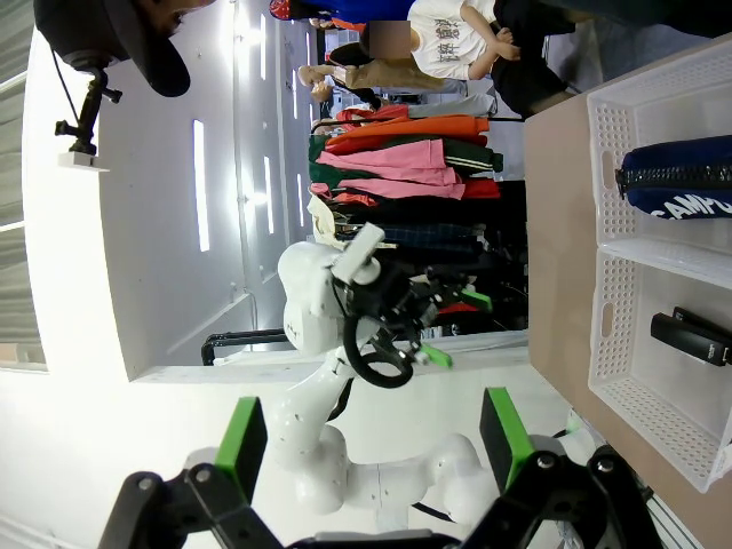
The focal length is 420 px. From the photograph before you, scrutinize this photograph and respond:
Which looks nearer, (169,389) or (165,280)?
(169,389)

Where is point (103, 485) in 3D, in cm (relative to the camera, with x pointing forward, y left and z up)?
(203.6, 170.7, -129.4)

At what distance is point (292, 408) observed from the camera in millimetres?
720

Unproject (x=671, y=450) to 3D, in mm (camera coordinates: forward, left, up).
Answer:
(359, -345, -192)

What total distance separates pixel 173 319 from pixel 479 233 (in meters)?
1.987

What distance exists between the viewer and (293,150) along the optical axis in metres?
6.147

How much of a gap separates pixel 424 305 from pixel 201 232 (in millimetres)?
3016

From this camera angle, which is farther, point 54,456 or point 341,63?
point 341,63

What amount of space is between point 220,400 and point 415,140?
60.83 inches

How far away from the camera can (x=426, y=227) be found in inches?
72.62

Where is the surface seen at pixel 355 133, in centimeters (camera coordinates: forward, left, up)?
(187.4, 7.4, 70.7)

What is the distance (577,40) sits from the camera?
5.552 ft

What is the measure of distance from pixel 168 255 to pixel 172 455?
1285 millimetres

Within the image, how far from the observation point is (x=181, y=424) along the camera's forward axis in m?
1.928

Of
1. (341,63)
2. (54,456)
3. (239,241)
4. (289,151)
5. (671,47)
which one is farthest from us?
(289,151)

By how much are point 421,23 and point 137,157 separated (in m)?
1.766

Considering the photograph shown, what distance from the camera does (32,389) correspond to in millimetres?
1908

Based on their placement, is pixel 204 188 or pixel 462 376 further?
pixel 204 188

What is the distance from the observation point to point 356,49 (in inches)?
103.02

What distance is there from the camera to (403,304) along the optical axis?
1.692ft

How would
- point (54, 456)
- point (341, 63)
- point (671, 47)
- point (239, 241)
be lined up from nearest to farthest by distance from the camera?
point (671, 47) < point (54, 456) < point (341, 63) < point (239, 241)

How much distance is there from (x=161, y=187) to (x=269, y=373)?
1442 millimetres

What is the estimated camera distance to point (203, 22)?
2.920 metres
